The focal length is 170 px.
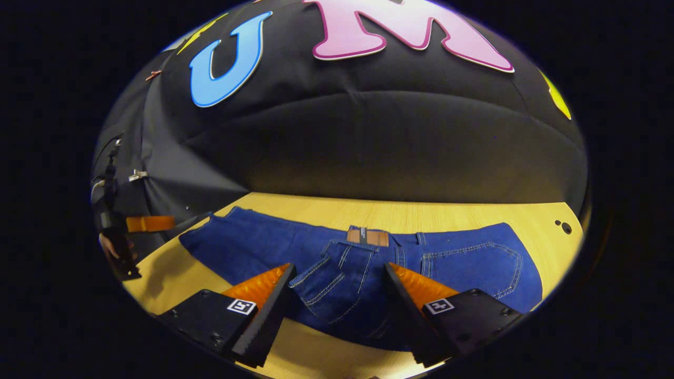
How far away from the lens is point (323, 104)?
10.00 inches

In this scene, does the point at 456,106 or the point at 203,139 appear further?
the point at 203,139

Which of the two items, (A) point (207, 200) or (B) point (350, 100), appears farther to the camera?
(A) point (207, 200)

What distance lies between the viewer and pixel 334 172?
34.6 cm

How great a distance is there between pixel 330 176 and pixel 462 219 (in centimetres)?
29.3

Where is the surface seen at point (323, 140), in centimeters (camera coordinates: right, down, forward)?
(-2.7, -11.3, 30.4)

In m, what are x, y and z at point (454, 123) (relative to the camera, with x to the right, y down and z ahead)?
(0.184, -0.125, 0.198)

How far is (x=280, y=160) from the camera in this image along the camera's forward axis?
37.2 cm

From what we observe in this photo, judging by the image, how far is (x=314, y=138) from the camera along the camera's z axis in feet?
1.01

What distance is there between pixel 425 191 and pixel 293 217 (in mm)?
284

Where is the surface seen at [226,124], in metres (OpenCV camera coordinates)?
(-0.299, -0.210, 0.343)

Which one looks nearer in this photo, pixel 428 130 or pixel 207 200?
pixel 428 130

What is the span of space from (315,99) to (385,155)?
16.9 centimetres

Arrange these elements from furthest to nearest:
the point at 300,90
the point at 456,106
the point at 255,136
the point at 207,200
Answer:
the point at 207,200, the point at 255,136, the point at 300,90, the point at 456,106

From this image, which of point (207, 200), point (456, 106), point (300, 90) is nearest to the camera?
point (456, 106)

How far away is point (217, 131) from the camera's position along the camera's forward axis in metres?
0.37

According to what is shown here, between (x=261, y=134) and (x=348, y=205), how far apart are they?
27.2 cm

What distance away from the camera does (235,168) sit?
456mm

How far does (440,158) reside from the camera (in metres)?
0.24

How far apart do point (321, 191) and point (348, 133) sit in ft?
0.57

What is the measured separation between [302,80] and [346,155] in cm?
18.2

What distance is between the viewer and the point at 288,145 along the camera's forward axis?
0.34m

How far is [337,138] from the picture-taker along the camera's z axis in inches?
11.48
